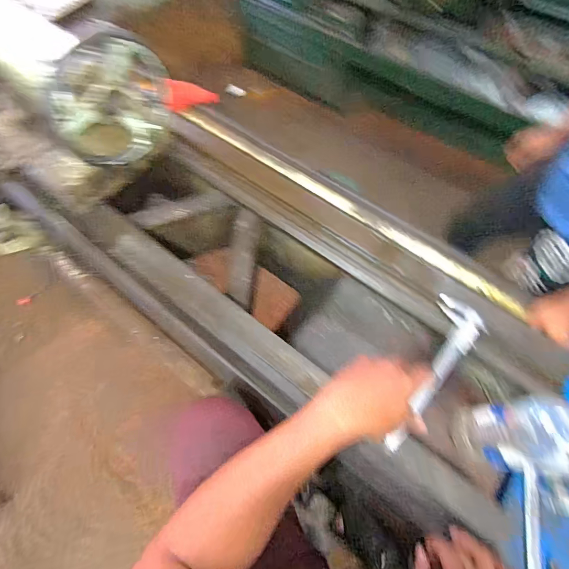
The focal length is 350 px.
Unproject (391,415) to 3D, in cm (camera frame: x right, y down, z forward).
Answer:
(11.0, 13.5, 36.7)

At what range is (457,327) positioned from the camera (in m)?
0.629

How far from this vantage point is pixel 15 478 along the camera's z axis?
4.393 ft

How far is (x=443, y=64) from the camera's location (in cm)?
160.9

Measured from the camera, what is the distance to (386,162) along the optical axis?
2.197 meters

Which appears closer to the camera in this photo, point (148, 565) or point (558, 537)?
point (148, 565)

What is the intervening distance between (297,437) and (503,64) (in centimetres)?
179.7

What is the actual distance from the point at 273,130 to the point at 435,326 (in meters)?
1.980

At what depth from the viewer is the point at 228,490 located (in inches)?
14.58

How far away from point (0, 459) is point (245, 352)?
142.1 centimetres

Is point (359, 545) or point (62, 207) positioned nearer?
point (62, 207)

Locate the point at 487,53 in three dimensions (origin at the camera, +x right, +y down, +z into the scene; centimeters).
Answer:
(86.8, -99.4, 147.1)

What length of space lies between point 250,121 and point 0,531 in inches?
90.25

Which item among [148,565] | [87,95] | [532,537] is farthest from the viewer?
[532,537]

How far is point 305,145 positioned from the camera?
7.589 ft

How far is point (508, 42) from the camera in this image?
1.400 meters

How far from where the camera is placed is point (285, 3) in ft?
5.516

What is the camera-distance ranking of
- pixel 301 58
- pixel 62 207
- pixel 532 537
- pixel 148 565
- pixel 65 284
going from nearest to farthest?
pixel 148 565, pixel 532 537, pixel 62 207, pixel 65 284, pixel 301 58

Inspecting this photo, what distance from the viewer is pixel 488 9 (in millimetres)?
1363

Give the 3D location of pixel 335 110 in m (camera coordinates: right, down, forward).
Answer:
(0.310, -1.076, 2.101)

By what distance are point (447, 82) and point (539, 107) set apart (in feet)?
1.387

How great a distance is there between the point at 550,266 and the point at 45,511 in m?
1.823

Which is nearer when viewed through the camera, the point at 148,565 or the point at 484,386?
the point at 148,565
